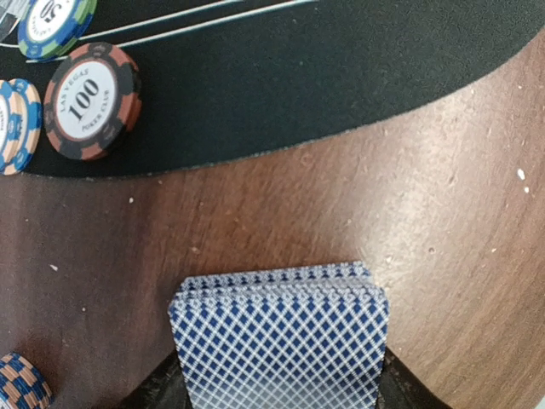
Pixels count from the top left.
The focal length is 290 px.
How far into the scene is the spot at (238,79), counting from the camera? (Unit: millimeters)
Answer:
79 millimeters.
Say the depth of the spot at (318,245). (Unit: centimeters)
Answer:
8.9 centimeters.
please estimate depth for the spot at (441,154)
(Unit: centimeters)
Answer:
8.4 centimeters.
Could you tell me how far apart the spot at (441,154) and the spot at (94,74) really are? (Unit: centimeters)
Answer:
11.6 centimeters.
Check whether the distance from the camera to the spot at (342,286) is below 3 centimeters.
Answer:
No.
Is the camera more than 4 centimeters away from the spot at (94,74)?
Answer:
Yes.
